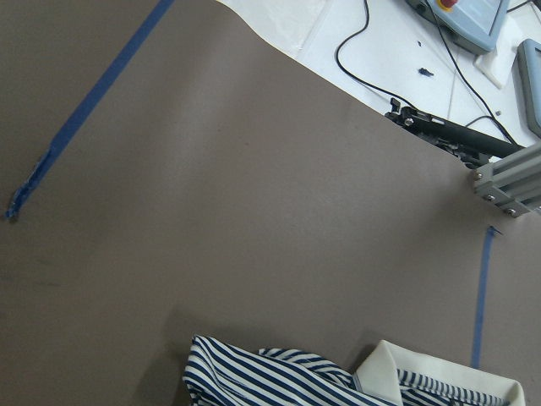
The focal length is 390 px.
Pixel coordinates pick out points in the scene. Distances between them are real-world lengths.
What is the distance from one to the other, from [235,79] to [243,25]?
2.50 inches

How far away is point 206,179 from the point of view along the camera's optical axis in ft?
1.030

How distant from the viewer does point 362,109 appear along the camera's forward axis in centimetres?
40.9

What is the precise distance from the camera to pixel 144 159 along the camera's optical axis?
0.299 metres

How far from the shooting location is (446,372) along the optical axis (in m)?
0.339

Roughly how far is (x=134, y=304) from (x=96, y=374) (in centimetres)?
4.6

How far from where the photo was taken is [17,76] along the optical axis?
0.924 feet

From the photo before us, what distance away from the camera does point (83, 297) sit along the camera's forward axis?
25.3 centimetres

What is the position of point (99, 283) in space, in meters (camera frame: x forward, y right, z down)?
(0.259, -0.113, 0.052)

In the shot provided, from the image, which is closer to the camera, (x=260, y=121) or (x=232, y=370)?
(x=232, y=370)

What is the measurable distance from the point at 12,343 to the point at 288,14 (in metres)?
0.519

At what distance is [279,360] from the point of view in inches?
11.01

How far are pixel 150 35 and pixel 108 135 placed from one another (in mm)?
104

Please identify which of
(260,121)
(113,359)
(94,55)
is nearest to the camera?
(113,359)

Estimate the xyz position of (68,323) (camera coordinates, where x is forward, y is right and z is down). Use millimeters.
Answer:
(245, -126, 74)

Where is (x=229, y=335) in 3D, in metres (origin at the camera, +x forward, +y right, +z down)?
(0.282, -0.030, 0.093)

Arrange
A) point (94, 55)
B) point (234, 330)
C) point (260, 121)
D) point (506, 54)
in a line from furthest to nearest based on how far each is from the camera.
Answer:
point (506, 54), point (260, 121), point (94, 55), point (234, 330)

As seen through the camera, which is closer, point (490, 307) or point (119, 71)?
point (119, 71)

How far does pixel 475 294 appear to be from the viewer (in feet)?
1.275

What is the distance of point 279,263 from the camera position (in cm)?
31.6

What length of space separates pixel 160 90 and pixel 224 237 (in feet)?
0.433

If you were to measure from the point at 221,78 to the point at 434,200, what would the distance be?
246 mm

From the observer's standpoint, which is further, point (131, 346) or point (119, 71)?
point (119, 71)
